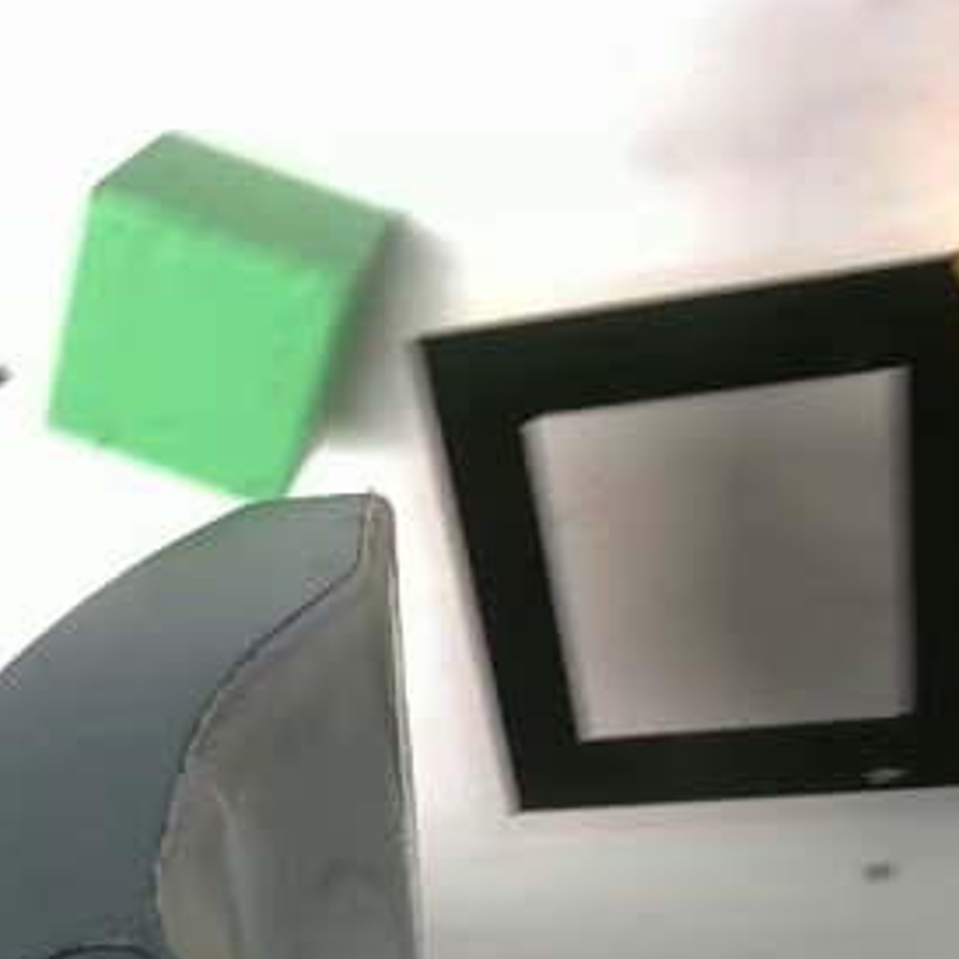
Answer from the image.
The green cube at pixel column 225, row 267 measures 0.040 meters across.
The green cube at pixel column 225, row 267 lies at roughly 0.195 meters from the camera.
